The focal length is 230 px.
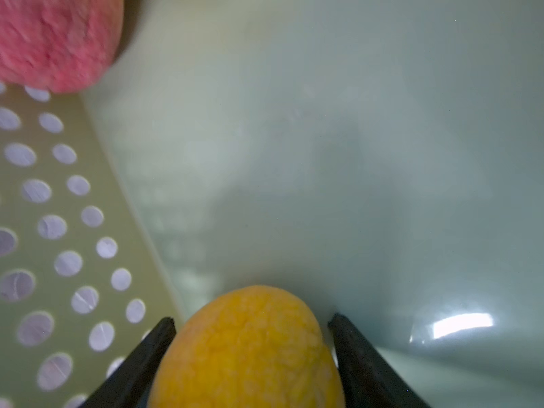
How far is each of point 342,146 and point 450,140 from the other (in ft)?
0.11

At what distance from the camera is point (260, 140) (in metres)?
0.10

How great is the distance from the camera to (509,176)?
0.08 m

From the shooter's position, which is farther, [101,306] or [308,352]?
[101,306]

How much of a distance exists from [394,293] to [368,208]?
0.03 metres

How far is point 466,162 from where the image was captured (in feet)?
0.26

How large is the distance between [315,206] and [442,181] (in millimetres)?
42

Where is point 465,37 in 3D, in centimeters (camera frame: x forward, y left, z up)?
(7.4, -5.9, 4.7)

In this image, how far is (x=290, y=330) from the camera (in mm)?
74

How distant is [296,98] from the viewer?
89 mm

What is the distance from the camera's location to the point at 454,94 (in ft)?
0.25

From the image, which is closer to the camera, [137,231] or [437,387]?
[437,387]

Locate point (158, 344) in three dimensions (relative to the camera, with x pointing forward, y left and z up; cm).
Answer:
(7.8, 4.0, -4.6)

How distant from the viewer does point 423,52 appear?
77mm

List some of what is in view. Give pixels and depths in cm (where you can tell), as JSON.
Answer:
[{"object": "basket", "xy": [40, 211], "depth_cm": 9.4}, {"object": "yellow peach", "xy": [244, 349]}]

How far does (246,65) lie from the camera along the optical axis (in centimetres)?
9.2

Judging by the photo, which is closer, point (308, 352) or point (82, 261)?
point (308, 352)

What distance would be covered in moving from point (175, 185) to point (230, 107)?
0.04 meters
